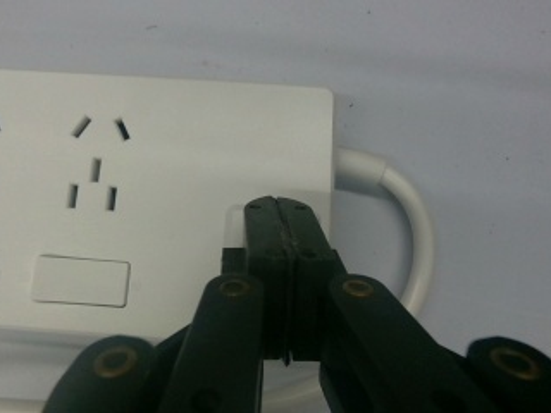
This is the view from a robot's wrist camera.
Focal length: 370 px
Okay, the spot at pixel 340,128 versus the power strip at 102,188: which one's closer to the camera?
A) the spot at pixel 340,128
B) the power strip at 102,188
B
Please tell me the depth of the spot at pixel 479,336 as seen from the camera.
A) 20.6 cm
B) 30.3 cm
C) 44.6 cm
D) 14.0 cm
D
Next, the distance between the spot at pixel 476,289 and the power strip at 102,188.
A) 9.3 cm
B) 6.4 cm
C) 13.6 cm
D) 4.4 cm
C
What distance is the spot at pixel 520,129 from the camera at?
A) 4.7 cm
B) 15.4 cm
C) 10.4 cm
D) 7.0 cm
B
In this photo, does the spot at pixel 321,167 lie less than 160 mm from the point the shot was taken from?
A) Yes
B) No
A
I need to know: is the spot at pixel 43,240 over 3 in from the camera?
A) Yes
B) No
A
